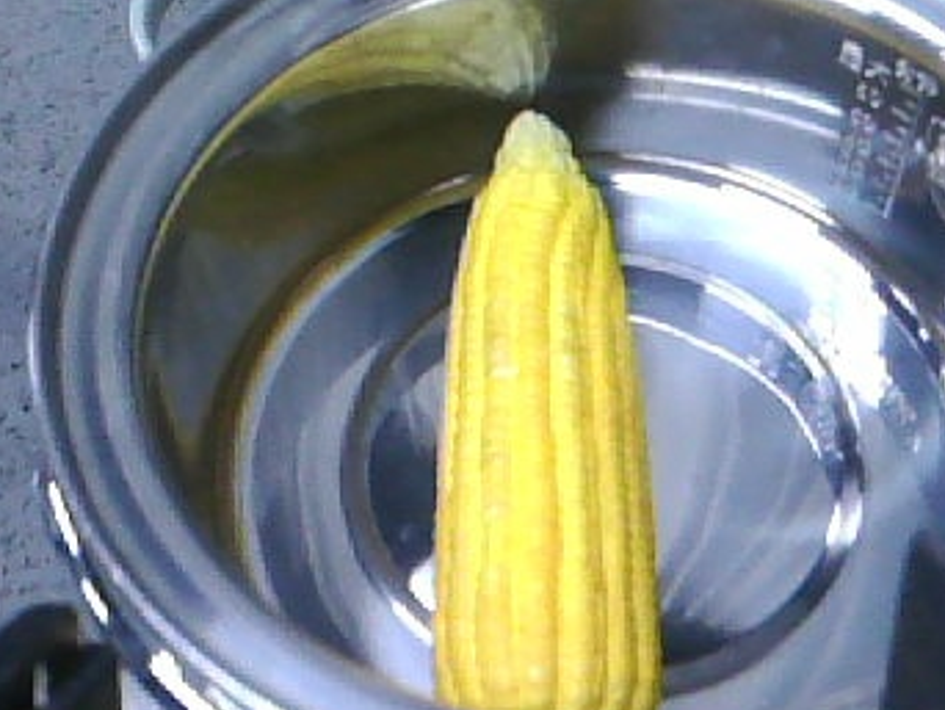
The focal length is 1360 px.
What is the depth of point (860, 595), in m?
0.329
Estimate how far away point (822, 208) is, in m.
0.364
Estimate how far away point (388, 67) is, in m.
0.346
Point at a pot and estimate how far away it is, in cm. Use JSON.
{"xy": [766, 448], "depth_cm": 36.0}
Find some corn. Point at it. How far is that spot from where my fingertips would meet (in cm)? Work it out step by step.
Where the fingertips would meet: pixel (501, 692), depth ≈ 11.7 cm
Corn: pixel (545, 437), depth ≈ 30.0 cm
Forward = object depth - fingertip depth = 30.0 - 11.7 = 18.3 cm
Right of the fingertips ≈ 1.5 cm
Down from the fingertips ≈ -0.6 cm
Straight-line distance = √(forward² + right² + down²) = √(18.3² + 1.5² + (-0.6)²) = 18.4 cm
